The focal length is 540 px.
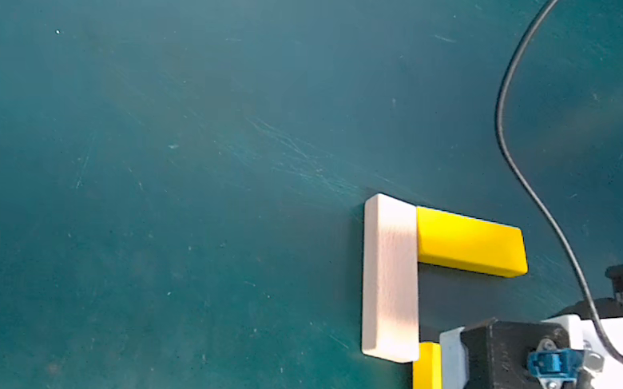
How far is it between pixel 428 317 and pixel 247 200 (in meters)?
0.128

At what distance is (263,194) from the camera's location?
29.4 centimetres

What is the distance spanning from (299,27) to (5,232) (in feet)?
0.689

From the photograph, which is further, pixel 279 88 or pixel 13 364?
pixel 279 88

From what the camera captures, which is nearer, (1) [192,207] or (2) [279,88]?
(1) [192,207]

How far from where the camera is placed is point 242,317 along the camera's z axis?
26.8 centimetres

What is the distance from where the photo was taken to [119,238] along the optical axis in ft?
0.795

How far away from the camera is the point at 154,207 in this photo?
25.6 cm

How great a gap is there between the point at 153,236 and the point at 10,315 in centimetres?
7.3

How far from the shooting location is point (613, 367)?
23.7 cm

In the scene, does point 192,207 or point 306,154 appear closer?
point 192,207

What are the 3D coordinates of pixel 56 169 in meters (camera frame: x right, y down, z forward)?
(-0.120, -0.011, 0.233)

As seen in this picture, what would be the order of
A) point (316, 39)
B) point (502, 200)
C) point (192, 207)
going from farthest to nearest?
point (502, 200) → point (316, 39) → point (192, 207)

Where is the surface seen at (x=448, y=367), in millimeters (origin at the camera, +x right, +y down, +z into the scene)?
(60, 75, 271)

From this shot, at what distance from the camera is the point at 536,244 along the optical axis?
40.6 centimetres

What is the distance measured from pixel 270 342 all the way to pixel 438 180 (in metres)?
0.160

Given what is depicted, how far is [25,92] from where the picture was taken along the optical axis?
0.766 ft

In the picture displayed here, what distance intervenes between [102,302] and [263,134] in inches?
4.96

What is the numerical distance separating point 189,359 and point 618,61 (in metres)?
0.471

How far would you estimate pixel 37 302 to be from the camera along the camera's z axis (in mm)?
215

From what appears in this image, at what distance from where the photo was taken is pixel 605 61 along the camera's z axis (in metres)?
0.527

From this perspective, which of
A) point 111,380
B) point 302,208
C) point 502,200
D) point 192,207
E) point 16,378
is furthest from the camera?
point 502,200

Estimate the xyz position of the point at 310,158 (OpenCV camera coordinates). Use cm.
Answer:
(-0.4, -1.9, 31.8)
